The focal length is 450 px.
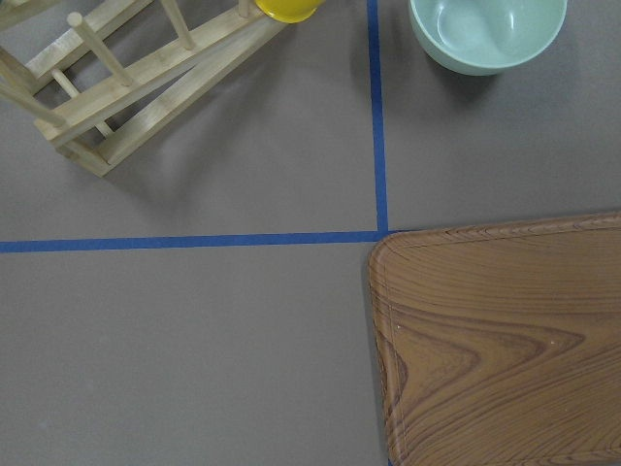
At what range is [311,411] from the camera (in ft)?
1.299

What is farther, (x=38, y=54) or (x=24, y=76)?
(x=38, y=54)

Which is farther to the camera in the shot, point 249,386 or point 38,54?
point 38,54

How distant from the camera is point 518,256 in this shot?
40.3cm

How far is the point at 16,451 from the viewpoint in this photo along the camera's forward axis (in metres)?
0.388

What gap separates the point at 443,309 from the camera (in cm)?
39.7

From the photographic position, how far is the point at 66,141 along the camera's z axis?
12.97 inches

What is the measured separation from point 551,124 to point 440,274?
0.598 feet

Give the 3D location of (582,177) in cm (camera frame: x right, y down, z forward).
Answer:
(25.5, -5.5, 42.2)

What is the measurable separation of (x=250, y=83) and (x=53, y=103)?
186mm

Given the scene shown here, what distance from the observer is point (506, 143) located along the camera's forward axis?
425 millimetres

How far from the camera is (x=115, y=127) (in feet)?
1.371

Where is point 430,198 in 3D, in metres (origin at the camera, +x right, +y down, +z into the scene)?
(0.111, -0.034, 0.418)

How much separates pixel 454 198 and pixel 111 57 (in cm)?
30.3

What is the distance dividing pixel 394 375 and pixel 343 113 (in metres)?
0.242

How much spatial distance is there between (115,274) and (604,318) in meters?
0.437

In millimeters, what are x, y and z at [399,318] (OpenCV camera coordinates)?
(77, 73, 395)

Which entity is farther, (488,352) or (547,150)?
(547,150)

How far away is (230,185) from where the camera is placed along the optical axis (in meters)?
0.416

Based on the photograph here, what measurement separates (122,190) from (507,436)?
1.326 ft

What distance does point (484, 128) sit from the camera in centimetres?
42.6
